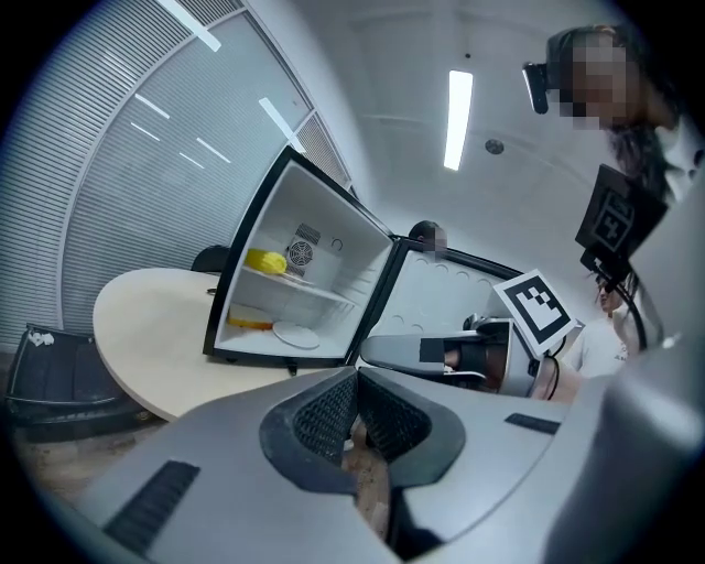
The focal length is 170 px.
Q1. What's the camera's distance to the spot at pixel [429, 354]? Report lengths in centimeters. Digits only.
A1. 10.8

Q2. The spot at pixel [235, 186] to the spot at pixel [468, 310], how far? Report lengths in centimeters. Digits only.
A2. 153.3

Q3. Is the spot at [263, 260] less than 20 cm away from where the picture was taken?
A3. No.

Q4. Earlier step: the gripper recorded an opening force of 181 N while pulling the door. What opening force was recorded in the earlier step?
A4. The recorded opening force was 181 N.

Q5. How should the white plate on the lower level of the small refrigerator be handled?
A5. It should be gripped gently by its rim and kept level while it is lifted out.

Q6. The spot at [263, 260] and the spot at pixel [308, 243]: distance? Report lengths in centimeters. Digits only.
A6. 24.8

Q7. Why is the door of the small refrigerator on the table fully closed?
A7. The refrigerator door is not closed; it is standing open, with the interior visible.

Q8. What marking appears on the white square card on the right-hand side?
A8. A black-and-white fiducial marker pattern

